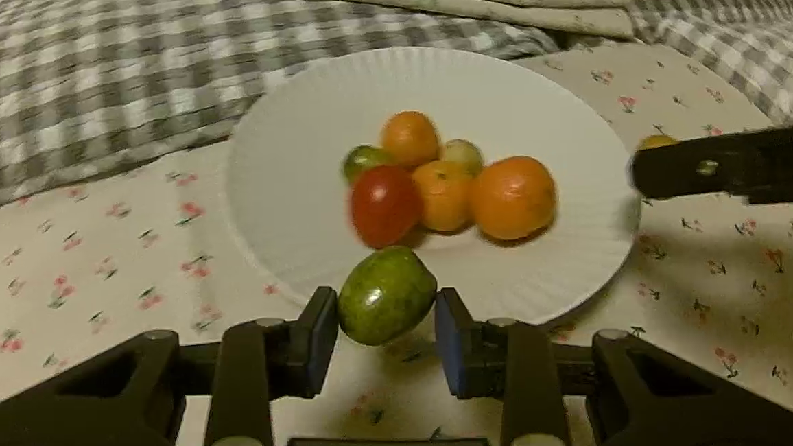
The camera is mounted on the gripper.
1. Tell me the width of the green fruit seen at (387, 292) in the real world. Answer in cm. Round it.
3 centimetres.
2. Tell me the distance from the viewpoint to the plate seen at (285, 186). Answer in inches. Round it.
10 inches.
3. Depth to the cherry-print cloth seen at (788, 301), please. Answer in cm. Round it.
22 centimetres.
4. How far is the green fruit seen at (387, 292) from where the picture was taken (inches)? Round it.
6 inches.
